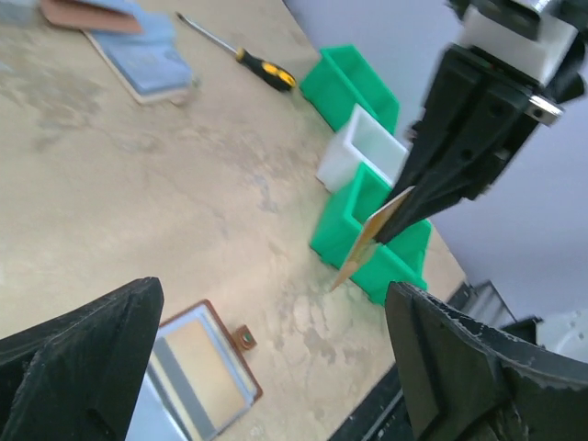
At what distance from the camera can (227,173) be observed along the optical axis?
0.48 m

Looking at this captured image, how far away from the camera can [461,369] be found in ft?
0.27

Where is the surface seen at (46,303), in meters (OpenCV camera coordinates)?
(-0.189, 0.063, 0.298)

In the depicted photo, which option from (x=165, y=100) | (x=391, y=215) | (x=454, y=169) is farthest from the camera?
(x=165, y=100)

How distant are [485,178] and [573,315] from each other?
9.62 inches

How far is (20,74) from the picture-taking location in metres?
0.38

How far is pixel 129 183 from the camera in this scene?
1.287 feet

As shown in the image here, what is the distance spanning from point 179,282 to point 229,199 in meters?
0.12

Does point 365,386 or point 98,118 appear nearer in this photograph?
point 98,118

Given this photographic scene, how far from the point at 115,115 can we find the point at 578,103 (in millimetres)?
651

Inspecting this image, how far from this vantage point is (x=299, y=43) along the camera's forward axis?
0.77 m

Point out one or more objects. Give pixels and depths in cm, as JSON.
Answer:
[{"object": "held card", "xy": [367, 241], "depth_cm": 29.2}, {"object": "holder", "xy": [194, 366], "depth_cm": 32.7}, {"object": "screwdriver", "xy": [249, 61], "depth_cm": 60.8}]

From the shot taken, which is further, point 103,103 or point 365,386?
point 365,386

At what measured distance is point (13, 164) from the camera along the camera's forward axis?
33.2 centimetres

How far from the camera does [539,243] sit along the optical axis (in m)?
0.68

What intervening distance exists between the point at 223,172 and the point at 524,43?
1.100ft

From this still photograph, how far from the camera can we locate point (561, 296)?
2.238ft

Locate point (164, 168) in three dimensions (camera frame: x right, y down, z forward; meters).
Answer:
(-0.140, -0.056, 0.427)
